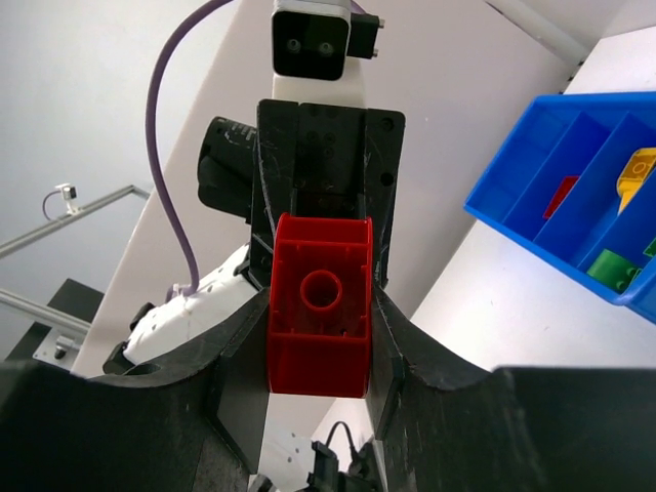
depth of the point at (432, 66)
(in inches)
28.0 inches.

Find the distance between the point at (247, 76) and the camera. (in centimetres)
69.2 centimetres.

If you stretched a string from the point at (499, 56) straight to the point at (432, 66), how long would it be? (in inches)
4.9 inches.

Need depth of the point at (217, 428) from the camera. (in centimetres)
7.5 centimetres.

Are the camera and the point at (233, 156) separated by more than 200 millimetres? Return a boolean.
True

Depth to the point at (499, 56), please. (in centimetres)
71.5 centimetres.

